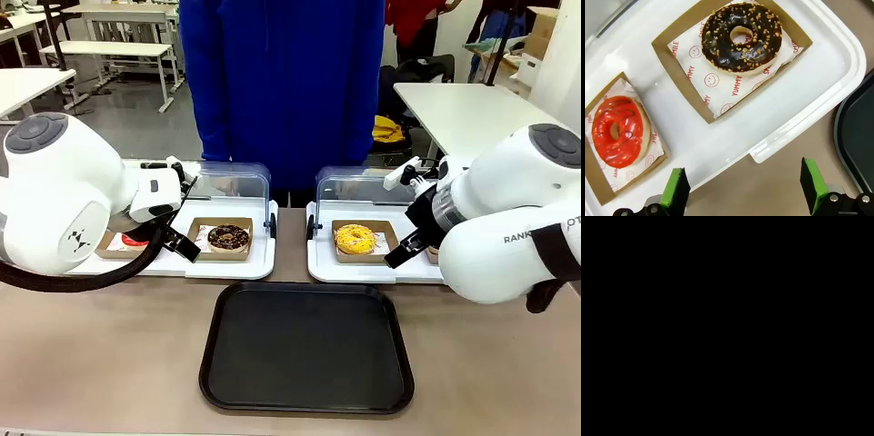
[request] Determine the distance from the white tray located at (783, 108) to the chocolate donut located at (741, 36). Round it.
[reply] 10 centimetres.
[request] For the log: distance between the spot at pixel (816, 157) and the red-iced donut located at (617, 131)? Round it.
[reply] 25 centimetres.
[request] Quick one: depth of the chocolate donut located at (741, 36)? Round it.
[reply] 24 centimetres.
